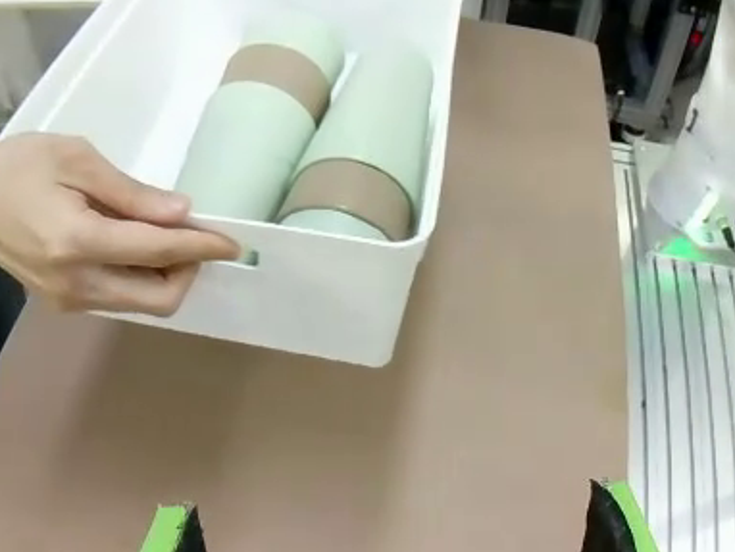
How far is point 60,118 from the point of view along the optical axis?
42.8cm

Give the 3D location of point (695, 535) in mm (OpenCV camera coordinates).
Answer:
(364, 280, 675)

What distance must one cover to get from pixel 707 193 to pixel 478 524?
608mm

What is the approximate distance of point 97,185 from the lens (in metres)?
0.333

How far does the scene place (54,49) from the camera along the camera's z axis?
2058mm

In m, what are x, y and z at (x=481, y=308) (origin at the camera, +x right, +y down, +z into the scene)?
(0.113, 0.032, 0.681)

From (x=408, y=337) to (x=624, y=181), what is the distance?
547 mm

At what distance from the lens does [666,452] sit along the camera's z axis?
2.429 feet

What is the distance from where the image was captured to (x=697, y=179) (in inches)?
35.21

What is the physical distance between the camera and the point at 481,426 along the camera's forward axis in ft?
1.977

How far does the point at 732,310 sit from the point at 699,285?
5.9 centimetres

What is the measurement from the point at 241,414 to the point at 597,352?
1.126ft

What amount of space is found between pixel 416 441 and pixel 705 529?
0.371 meters

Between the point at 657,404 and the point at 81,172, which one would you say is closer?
the point at 81,172

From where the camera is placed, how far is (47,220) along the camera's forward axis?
0.316 m

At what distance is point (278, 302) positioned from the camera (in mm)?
403

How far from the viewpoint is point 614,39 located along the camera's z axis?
239.0cm

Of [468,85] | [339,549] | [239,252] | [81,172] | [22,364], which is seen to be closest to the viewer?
[81,172]

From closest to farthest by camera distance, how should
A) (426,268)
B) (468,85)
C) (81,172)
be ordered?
(81,172), (426,268), (468,85)

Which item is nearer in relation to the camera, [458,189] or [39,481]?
[39,481]

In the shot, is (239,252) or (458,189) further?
(458,189)

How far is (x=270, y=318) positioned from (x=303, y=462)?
207 mm

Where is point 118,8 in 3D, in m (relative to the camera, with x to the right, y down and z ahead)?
(-0.188, -0.208, 0.488)
